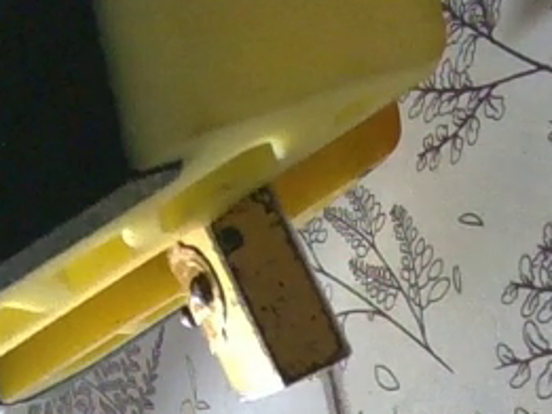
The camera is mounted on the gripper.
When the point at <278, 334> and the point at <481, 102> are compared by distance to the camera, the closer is the point at <278, 334>.
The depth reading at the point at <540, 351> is 9.2 centimeters.
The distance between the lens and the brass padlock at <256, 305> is 7.9 centimeters.
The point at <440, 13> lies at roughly 8.3 centimeters from the camera.
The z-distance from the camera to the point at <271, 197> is 8.1 centimeters.
